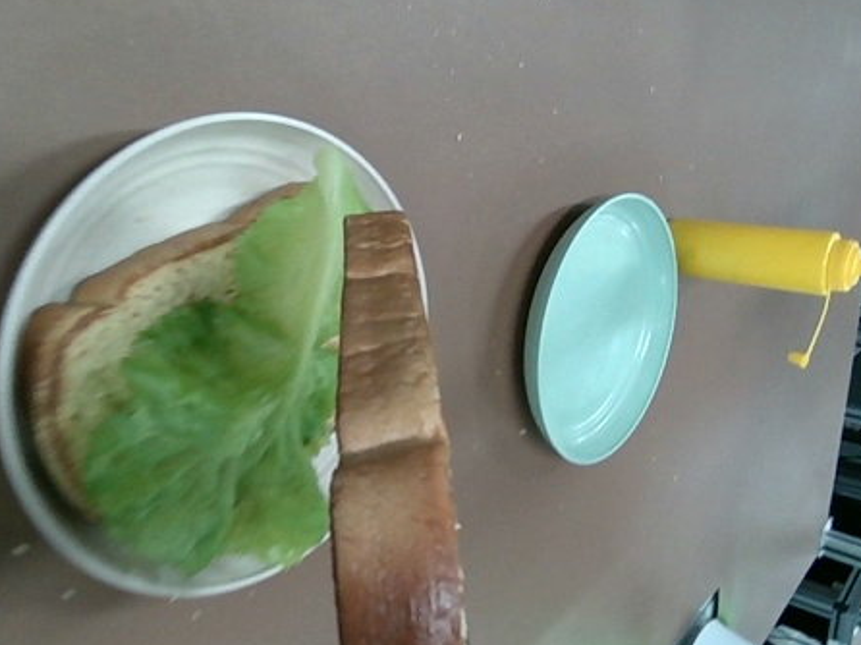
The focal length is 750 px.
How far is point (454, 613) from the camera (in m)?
0.110
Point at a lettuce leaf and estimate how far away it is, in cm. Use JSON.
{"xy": [197, 466], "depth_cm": 28.0}
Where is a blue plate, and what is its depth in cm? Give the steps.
Position in the image: (601, 321)
Endpoints: (573, 460), (626, 193)
Span in pixels = sqrt((626 - 573)^2 + (460 - 193)^2) = 272 px
Real span ≈ 19.7 cm
Distance = focal length * real span / span in pixels = 750 * 19.7 / 272 = 54.3 cm
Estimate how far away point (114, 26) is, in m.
0.266
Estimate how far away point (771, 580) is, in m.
1.220
